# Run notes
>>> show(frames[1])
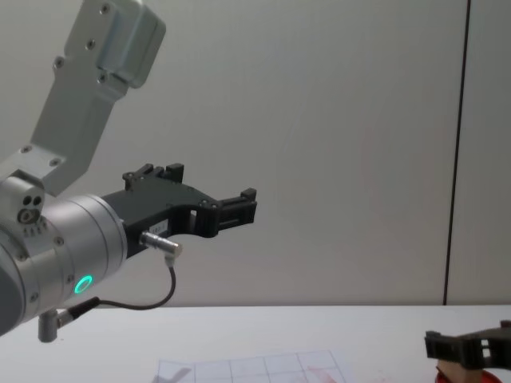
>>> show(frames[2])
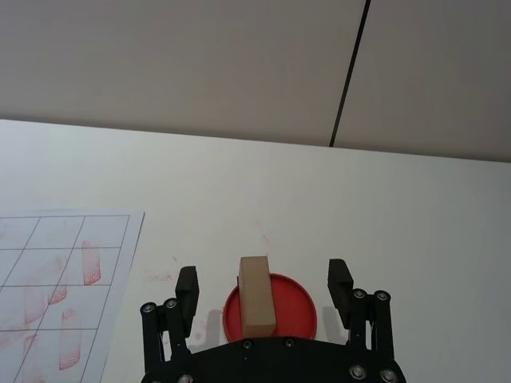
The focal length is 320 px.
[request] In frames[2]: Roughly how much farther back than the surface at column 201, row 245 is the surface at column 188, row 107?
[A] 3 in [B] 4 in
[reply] A
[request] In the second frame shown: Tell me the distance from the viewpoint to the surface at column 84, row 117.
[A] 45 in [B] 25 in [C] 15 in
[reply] C
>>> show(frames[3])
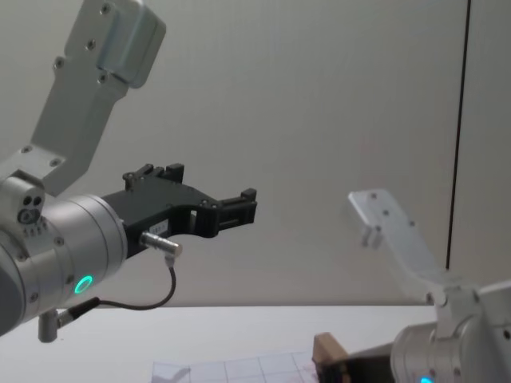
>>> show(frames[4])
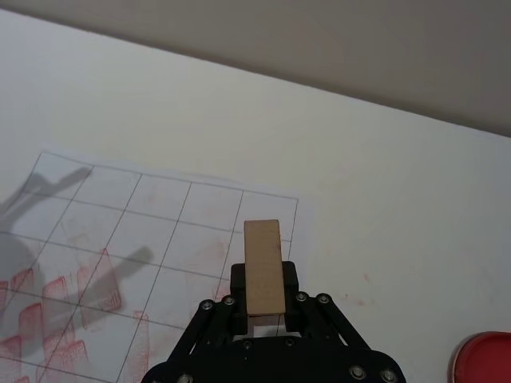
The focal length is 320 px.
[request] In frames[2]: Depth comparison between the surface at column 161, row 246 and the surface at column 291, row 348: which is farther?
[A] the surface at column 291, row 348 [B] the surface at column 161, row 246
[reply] B
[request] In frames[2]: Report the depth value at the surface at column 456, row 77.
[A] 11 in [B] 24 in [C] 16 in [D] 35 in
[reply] A
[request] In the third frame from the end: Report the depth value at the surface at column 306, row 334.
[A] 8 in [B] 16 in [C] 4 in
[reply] A
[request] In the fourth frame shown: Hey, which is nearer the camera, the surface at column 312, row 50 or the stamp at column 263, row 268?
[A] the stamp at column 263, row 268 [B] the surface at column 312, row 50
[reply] A
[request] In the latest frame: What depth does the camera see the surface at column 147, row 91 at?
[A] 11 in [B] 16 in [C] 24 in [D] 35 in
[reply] A
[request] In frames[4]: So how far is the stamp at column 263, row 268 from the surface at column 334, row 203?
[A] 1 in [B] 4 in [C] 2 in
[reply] B
